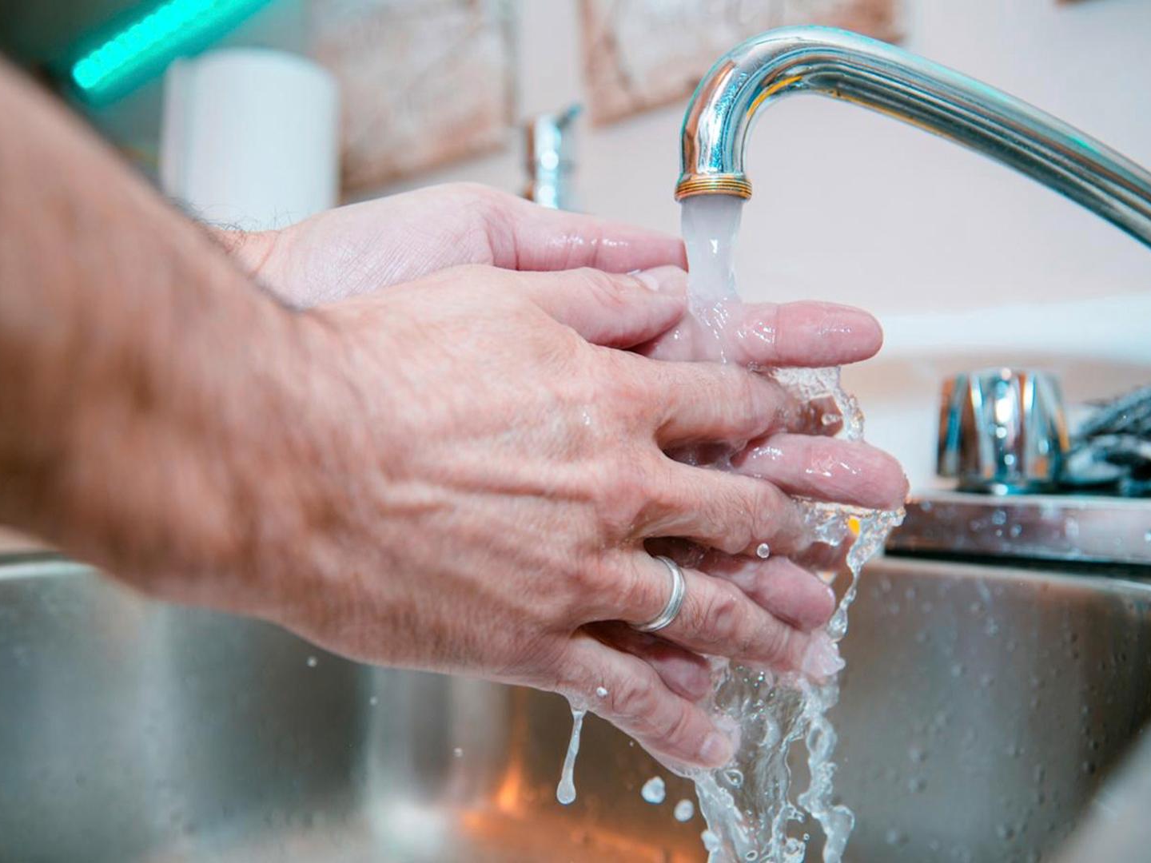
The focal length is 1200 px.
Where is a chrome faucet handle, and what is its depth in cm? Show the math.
Pixel: (1002, 431)
Opposite edges: (941, 426), (1066, 436)
Size in pixels = √((1066 − 941)² + (436 − 426)²) = 125 px
True size ≈ 5.3 cm
Distance = focal length × true size / size in pixels = 1200 × 5.3 / 125 = 50.9 cm
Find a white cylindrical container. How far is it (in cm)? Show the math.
Pixel: (250, 137)
Opposite edges: (167, 77), (337, 198)
Size in pixels = √((337 − 167)² + (198 − 77)²) = 209 px
True size ≈ 15.0 cm
Distance = focal length × true size / size in pixels = 1200 × 15.0 / 209 = 86.1 cm
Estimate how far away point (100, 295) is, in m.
0.238
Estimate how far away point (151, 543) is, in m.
0.259
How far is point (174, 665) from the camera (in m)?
0.549
